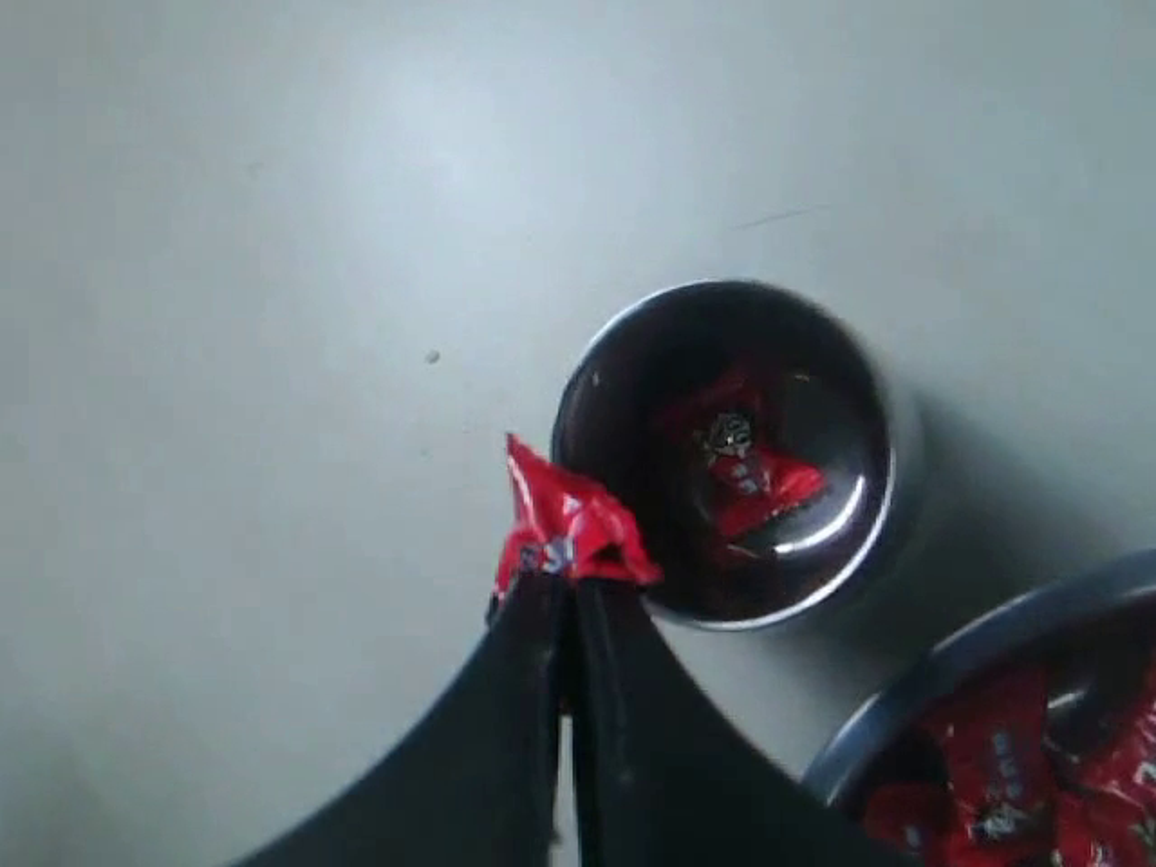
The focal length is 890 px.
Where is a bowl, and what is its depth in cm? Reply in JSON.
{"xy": [725, 383], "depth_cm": 21.3}
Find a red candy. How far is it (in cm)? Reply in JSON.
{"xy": [909, 813], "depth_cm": 19.6}
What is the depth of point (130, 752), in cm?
31.3
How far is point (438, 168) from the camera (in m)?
0.291
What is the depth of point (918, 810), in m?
0.197
